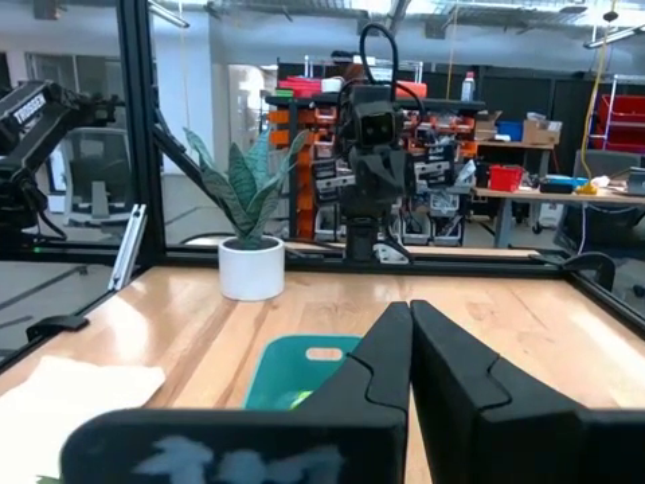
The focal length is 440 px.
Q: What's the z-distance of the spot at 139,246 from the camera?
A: 76 centimetres
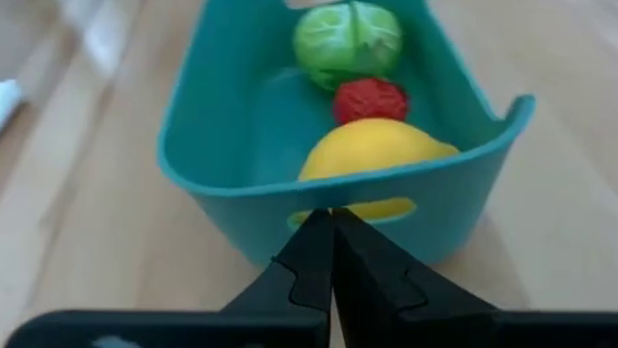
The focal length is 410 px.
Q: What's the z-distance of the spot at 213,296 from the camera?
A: 16 centimetres
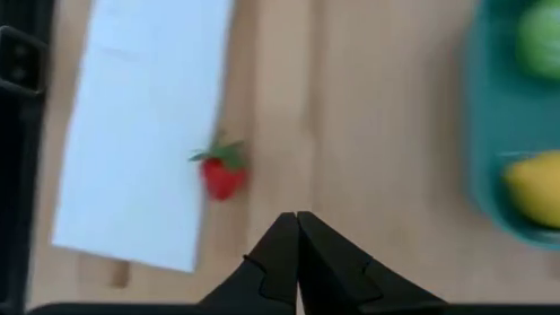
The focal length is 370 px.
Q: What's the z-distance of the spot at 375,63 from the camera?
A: 26 centimetres
